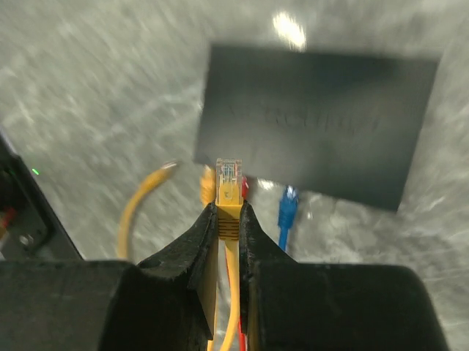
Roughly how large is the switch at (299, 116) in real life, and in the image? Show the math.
Actual span ≈ 16.3 cm
Edges: (204, 102), (419, 135)
Span in pixels = √((419 - 204)² + (135 - 102)²) = 218 px
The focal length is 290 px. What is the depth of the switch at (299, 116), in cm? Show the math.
Distance = focal length · actual span / span in pixels = 290 · 16.3 / 218 = 21.7 cm
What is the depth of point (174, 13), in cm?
26.8
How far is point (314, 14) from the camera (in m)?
0.22
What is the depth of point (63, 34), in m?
0.33
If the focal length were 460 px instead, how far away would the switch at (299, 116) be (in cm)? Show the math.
Distance = focal length · actual span / span in pixels = 460 · 16.3 / 218 = 34.4 cm
